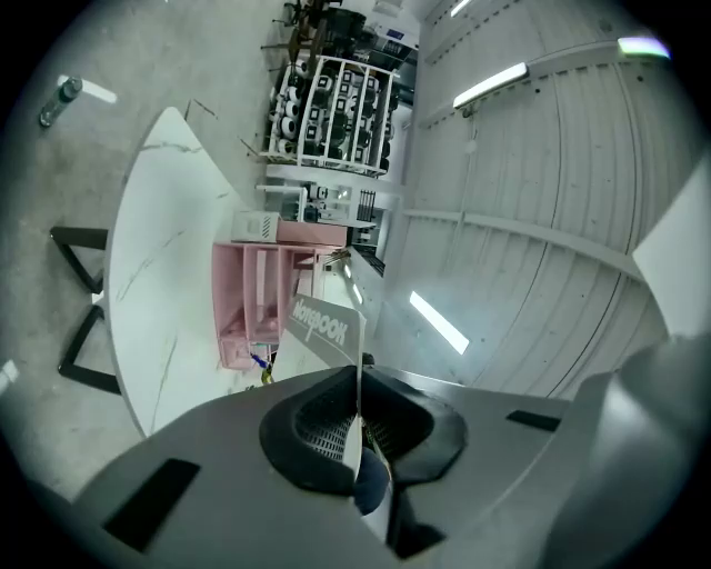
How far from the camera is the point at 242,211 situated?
383 mm

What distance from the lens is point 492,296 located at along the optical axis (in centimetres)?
157.9

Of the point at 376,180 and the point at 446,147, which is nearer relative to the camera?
the point at 446,147

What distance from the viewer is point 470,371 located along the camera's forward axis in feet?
5.607

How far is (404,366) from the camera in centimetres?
309.7

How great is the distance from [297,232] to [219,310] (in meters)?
0.284

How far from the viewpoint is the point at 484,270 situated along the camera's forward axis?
169.4 cm

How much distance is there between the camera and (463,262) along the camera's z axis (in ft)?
6.604

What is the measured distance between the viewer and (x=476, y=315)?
5.820ft

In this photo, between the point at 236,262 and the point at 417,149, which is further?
the point at 417,149

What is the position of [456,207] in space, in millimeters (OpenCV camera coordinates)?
(1446, -1110, 2118)

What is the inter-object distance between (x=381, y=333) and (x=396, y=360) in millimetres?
897

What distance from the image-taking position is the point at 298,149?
202.5 centimetres

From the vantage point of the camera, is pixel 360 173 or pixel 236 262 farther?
pixel 360 173

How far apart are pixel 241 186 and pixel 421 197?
297.8 cm

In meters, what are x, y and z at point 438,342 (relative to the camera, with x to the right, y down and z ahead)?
(1.250, 0.918, 2.351)

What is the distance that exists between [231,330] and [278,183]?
3.257m

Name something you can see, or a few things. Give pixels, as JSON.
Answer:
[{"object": "grey-covered notebook", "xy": [329, 325]}]
